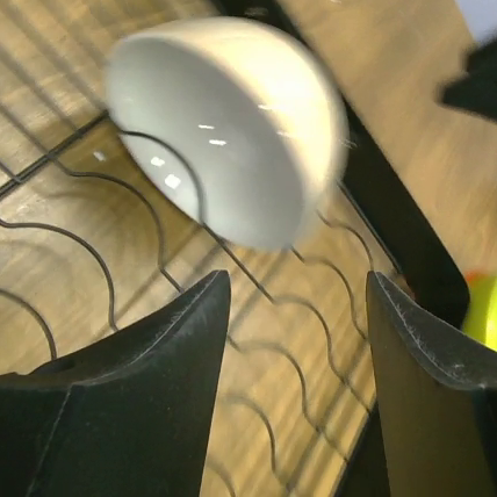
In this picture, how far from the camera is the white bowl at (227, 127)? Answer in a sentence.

Looking through the camera, the white bowl at (227, 127) is about 0.190 m away.

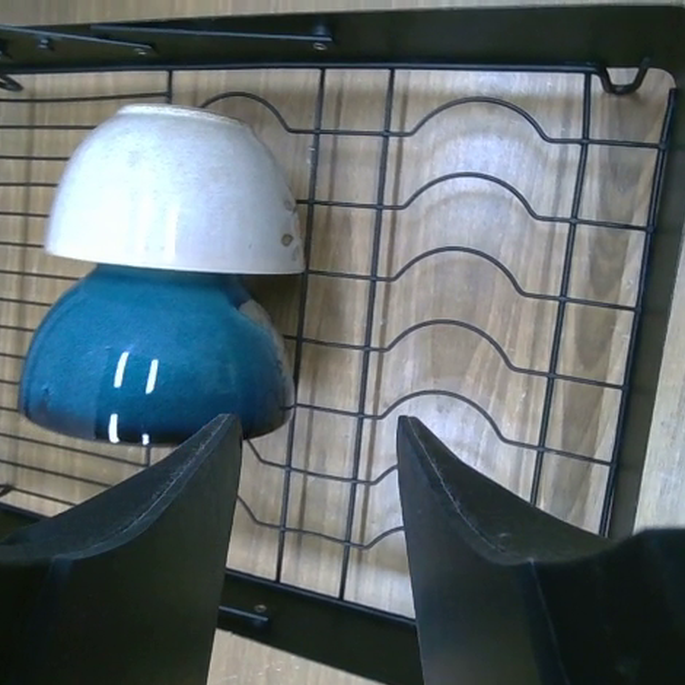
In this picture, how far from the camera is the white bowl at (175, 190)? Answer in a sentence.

Looking through the camera, the white bowl at (175, 190) is about 0.216 m away.

